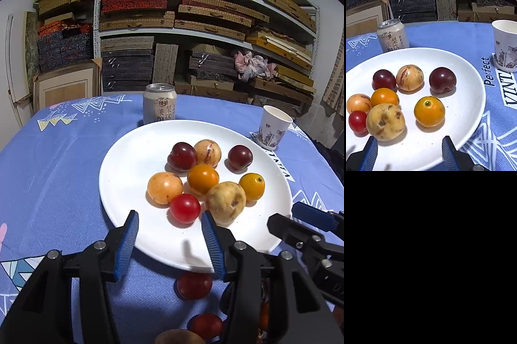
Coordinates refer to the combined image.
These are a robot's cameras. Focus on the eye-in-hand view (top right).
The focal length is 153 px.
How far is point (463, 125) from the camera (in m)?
0.165
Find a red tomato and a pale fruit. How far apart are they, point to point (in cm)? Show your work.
Red tomato: at (357, 121), depth ≈ 19.0 cm
Pale fruit: at (385, 122), depth ≈ 16.0 cm
Offset in the image plane ≈ 4.2 cm
Depth offset = 19.0 - 16.0 = 3.0 cm
Straight-line distance = √(offset in the image plane² + depth offset²) = √(4.2² + 3.0²) = 5.2 cm
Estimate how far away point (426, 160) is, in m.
0.141
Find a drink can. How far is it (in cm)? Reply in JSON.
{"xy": [393, 36], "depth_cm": 29.8}
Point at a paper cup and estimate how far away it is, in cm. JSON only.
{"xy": [510, 45], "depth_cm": 19.8}
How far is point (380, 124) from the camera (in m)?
0.159
